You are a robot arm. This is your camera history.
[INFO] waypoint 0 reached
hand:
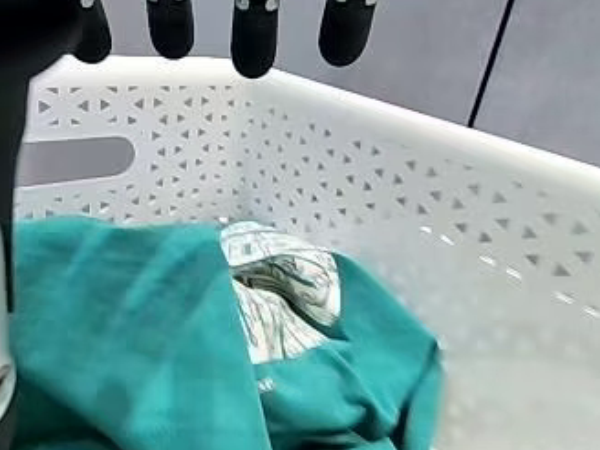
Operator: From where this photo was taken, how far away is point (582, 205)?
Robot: About 211 mm
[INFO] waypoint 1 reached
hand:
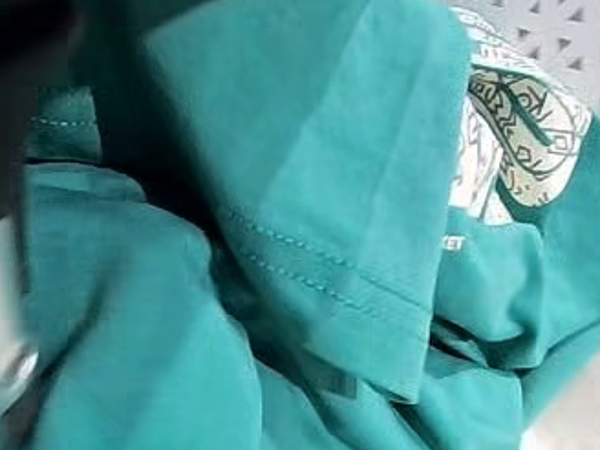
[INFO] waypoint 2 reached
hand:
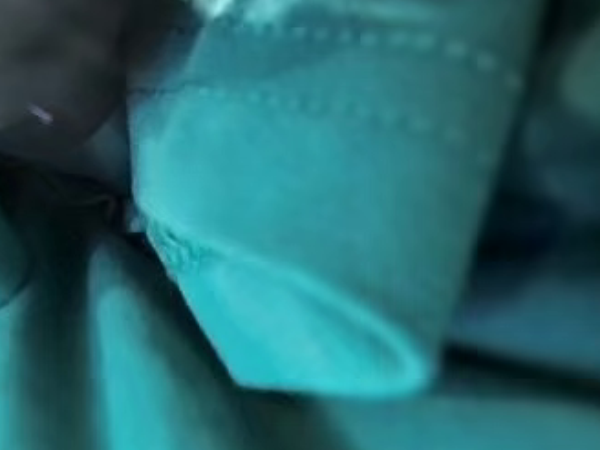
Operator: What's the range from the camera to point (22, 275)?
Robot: About 79 mm
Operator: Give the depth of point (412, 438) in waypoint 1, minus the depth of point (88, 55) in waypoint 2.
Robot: 66 mm
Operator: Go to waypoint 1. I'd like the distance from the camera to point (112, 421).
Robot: About 92 mm
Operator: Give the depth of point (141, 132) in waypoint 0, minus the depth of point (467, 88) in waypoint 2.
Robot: 246 mm
